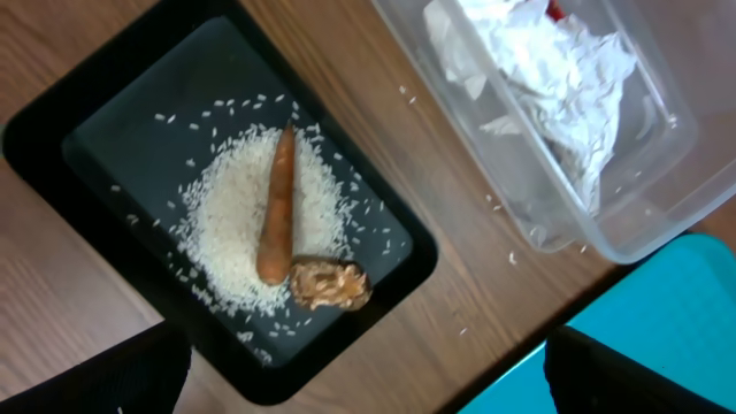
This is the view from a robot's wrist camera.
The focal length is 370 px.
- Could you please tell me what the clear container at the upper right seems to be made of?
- Clear plastic
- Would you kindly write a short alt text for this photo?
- A black tray holding scattered white grains, a carrot-like object and a lumpy brown item sits on a wooden surface beside a clear container.
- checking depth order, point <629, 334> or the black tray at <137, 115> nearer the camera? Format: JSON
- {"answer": "black tray at <137, 115>"}
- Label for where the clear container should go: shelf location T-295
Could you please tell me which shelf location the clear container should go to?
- The clear container should go to shelf location T-295.
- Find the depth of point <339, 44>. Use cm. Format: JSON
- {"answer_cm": 30.3}
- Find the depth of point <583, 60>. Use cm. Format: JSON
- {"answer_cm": 27.7}
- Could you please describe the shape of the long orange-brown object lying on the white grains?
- Long and tapered to a point
